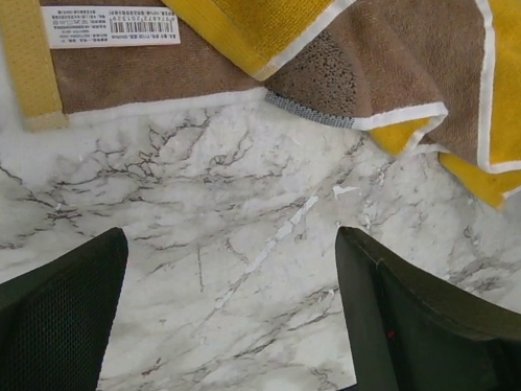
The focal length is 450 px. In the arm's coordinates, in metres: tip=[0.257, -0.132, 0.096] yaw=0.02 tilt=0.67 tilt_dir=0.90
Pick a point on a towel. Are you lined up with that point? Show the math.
Towel: at (307, 17)
Spot straight below the gripper: (154, 160)
Offset right in the image ≈ 0.056 m
Offset up in the image ≈ 0.067 m
Image right, in the arm's axes = (cos(yaw), sin(yaw)) = (cos(0.02), sin(0.02)) = (1.000, 0.020)
Image up, in the arm's axes = (-sin(yaw), cos(yaw)) = (-0.020, 1.000)
Move = offset right × image right + offset up × image up = 0.056 × (1.000, 0.020) + 0.067 × (-0.020, 1.000) = (0.055, 0.068) m
Target = tip + move = (0.257, -0.132) + (0.055, 0.068) = (0.312, -0.064) m
Distance to move = √(0.055² + 0.068²) = 0.087 m
Lined up (within 0.02 m)? 0.087 ≥ 0.02, so no
